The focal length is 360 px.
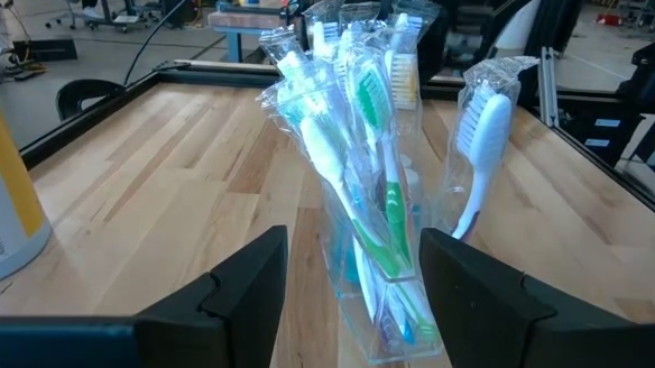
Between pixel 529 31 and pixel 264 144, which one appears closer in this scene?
pixel 264 144

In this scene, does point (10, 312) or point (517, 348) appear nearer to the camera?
point (517, 348)

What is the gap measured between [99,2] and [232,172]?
4.351m

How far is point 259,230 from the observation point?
1.070 ft

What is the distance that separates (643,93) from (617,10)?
11.432ft

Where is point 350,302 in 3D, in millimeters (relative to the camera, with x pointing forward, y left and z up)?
(264, -17, -86)

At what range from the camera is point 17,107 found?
2.146m

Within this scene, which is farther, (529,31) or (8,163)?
(529,31)

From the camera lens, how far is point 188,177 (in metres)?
0.390

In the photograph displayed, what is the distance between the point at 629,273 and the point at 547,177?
146mm

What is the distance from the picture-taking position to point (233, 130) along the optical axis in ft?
1.607

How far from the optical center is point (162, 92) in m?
0.611

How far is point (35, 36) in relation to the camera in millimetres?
3237

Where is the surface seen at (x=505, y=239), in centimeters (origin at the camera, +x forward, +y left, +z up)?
(32.9, -16.1, -5.0)

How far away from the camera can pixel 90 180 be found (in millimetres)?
373

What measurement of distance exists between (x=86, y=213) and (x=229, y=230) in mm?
136

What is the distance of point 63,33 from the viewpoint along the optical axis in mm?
3464

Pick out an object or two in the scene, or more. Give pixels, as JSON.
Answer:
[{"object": "station", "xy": [375, 205]}]
